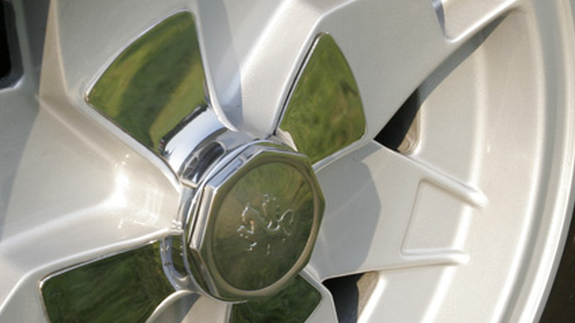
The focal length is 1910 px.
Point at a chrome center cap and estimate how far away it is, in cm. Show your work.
Pixel: (253, 222)
Edge pixels: (219, 297), (287, 147)
Size in pixels = sqrt((287 - 219)^2 + (297 - 147)^2) = 165 px
Physical size: about 7.3 cm
Distance from the camera = focal length * physical size / size in pixels = 1910 * 7.3 / 165 = 84.5 cm
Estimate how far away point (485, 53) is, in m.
0.95
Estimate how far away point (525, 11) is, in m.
0.92
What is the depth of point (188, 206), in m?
0.84
